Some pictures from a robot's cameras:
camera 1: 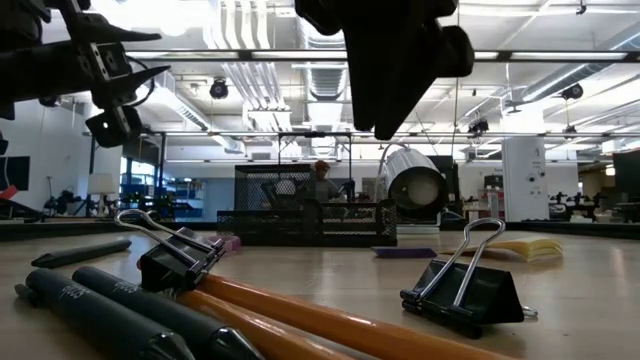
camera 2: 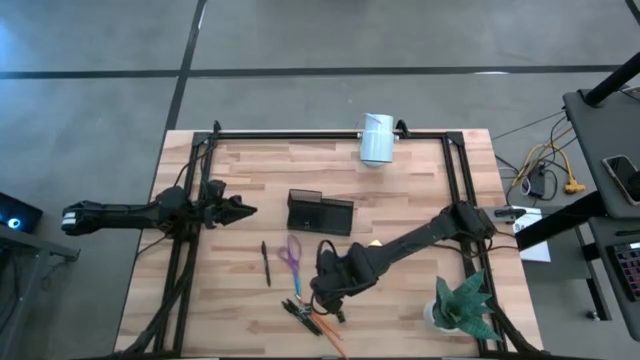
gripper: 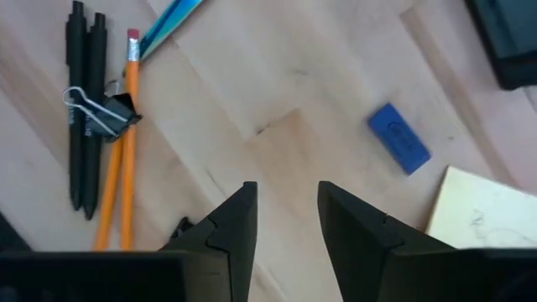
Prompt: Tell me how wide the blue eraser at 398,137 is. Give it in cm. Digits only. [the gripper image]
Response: 2

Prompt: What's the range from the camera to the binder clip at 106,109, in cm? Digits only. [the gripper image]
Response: 17

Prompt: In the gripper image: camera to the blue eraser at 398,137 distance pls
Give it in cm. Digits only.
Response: 19

